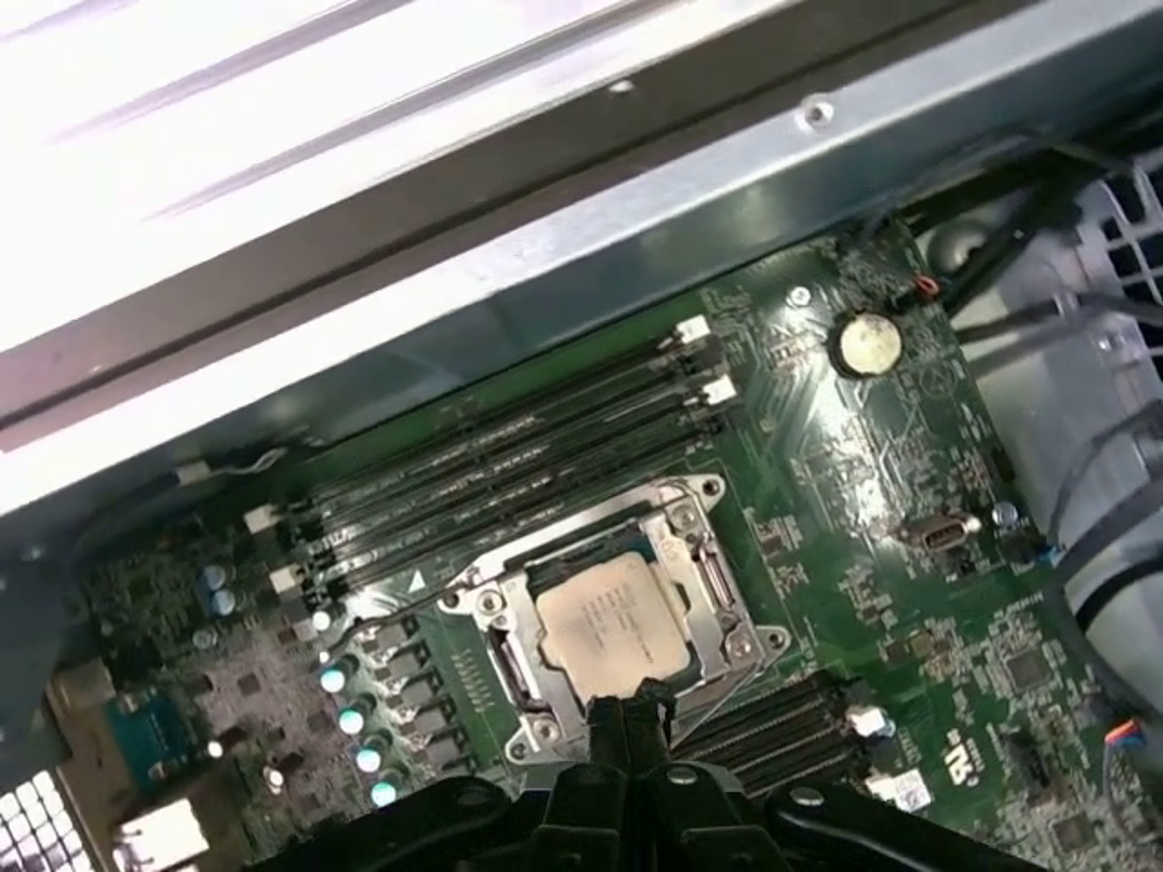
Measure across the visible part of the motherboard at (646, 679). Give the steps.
Real size ≈ 29.1 cm
Edge pixels: (236, 835), (1037, 532)
Size in the image = √((1037 − 236)² + (835 − 532)²) = 856 px
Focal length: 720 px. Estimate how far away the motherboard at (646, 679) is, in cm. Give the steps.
Distance from the camera = focal length × real size ÷ size in the image = 720 × 29.1 ÷ 856 = 24.5 cm
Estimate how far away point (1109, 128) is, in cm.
23.9
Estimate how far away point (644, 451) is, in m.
0.239
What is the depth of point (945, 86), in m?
0.090
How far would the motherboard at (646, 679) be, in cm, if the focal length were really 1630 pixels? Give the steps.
Distance from the camera = focal length × real size ÷ size in the image = 1630 × 29.1 ÷ 856 = 55.4 cm
